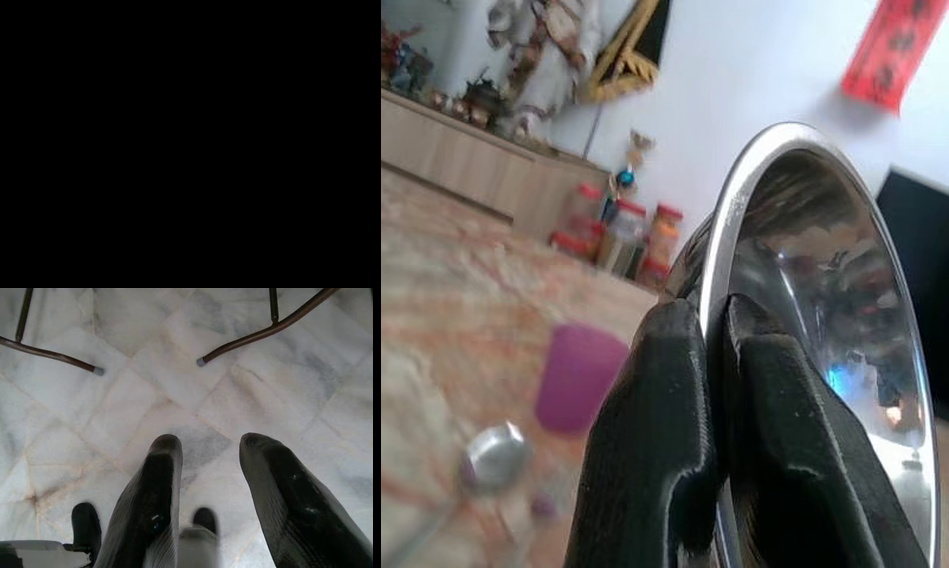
Measured point to point, the pale marble-tile floor at (175, 387) and pixel (227, 433) are 213 millimeters apart.
The range from the camera to pixel (227, 433) is 684 millimeters.
Comparing pixel (160, 333) with pixel (195, 512), the nearer to the camera is pixel (195, 512).
distance from pixel (95, 324) to pixel (76, 319) is roughly 84 millimeters
Pixel (360, 378) appears at a camera distance of 697 millimeters.
The camera sees the pale marble-tile floor at (175, 387) at a depth of 731 millimeters.
distance from pixel (160, 333) to pixel (195, 512) is roughly 577 millimeters
